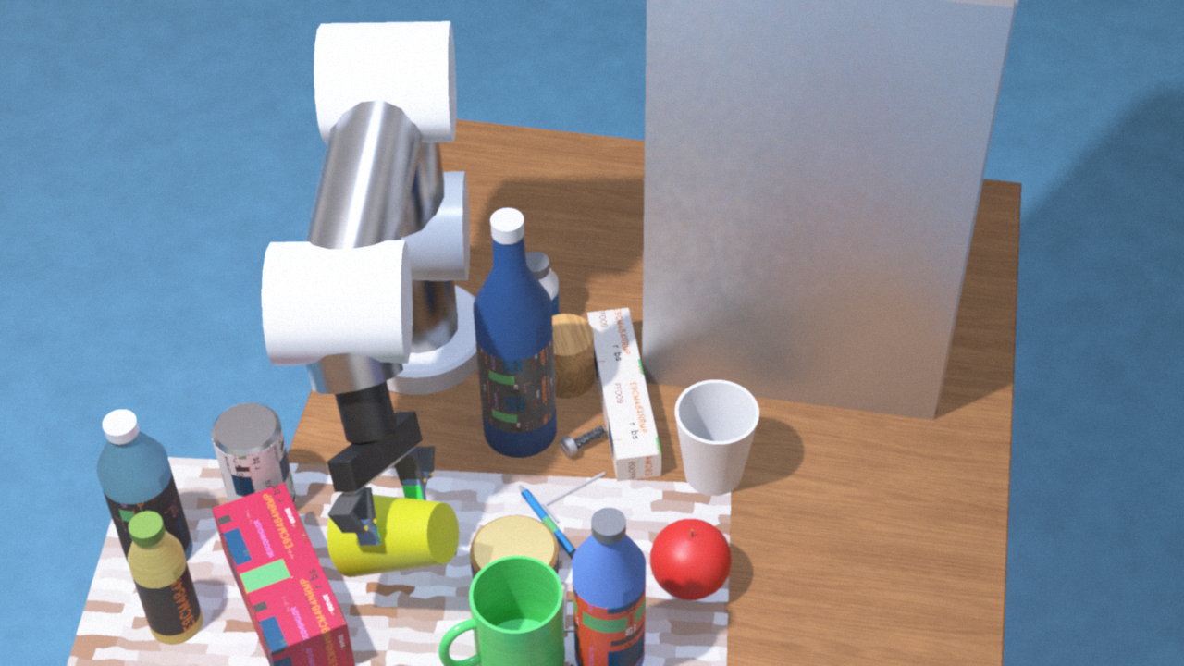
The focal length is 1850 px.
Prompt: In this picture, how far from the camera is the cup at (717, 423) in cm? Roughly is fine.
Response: 186 centimetres

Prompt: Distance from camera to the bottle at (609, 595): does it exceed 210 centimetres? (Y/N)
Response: N

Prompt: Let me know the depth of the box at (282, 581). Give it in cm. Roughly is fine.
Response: 170 centimetres

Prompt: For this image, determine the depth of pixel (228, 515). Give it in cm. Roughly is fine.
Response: 175 centimetres

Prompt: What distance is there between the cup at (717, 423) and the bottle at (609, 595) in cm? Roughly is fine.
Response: 31 centimetres

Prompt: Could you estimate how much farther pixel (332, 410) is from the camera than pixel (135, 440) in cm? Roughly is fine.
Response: 25 centimetres

